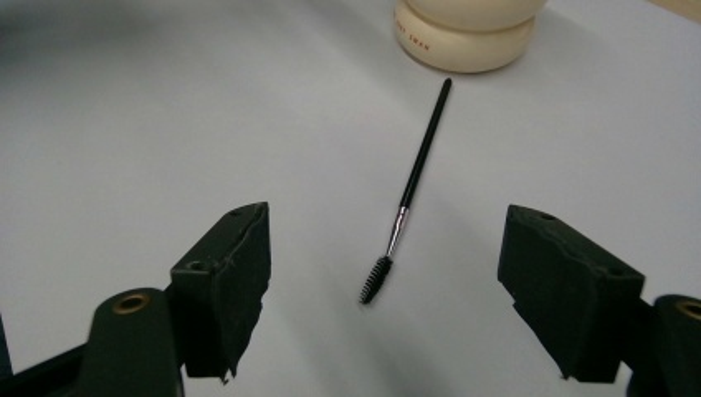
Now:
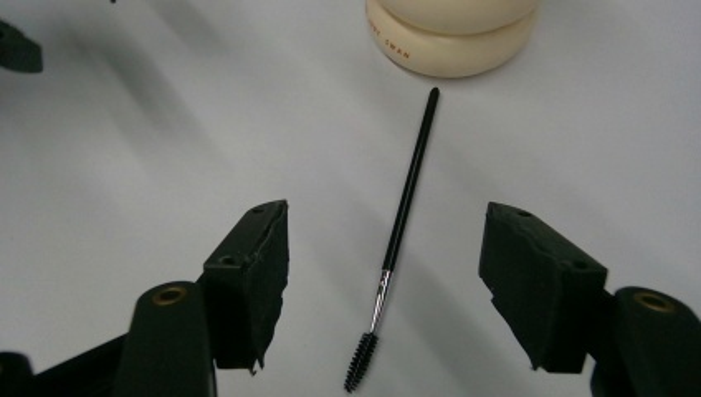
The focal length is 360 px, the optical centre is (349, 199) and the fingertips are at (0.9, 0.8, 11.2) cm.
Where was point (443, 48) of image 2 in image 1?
[459, 44]
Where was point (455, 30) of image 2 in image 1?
[470, 26]
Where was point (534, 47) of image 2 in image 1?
[534, 58]
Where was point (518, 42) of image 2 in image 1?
[521, 44]
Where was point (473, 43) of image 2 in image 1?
[485, 41]
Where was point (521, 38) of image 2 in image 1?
[524, 42]
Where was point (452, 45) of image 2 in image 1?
[466, 42]
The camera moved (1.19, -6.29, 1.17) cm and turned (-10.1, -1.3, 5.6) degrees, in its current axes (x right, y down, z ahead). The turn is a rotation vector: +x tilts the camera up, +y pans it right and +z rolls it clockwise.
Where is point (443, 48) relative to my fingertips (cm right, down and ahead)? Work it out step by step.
Same point in image 1: (459, 44)
Lens distortion: small
With the camera's turn undone = (459, 44) rotated by (10.1, 1.3, -5.6) degrees = (459, -52)
Shift in y = -52 − 48 = -100 px
Pixels from centre = -52 − 199 = -251 px
Depth = (focal length × move down − pixels from centre × move ahead) / shift = (360 × (-6.29) − (-251) × 1.17) / (-100) = (-2264.4 − (-293.67)) / (-100) = -1970.73 / (-100) = 19.7 cm
Right of the camera = (x − centre x) × depth / focal length = (443 − 349) × 19.7 / 360 = 5.1 cm
Down from the camera = (y − centre y) × depth / focal length = (48 − 199) × 19.7 / 360 = -8.3 cm
From the fingertips = (right, down, depth) − fingertips = (5.1, -8.3, 19.7) − (0.9, 0.8, 11.2) = (4.2, -9.1, 8.5) cm
Would the fingertips close on that exact spot? no
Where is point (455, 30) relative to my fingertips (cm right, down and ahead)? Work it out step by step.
Same point in image 1: (470, 26)
Lens distortion: small
With the camera's turn undone = (470, 26) rotated by (10.1, 1.3, -5.6) degrees = (471, -76)
Shift in y = -76 − 30 = -106 px
Pixels from centre = -76 − 199 = -275 px
Depth = (focal length × move down − pixels from centre × move ahead) / shift = (360 × (-6.29) − (-275) × 1.17) / (-106) = (-2264.4 − (-321.75)) / (-106) = -1942.65 / (-106) = 18.3 cm
Right of the camera ≈ 5.5 cm
Down from the camera ≈ -8.7 cm
From the fingertips = (right, down, depth) − fingertips = (5.5, -8.7, 18.3) − (0.9, 0.8, 11.2) = (4.6, -9.5, 7.1) cm
Would the fingertips close on that exact spot? no
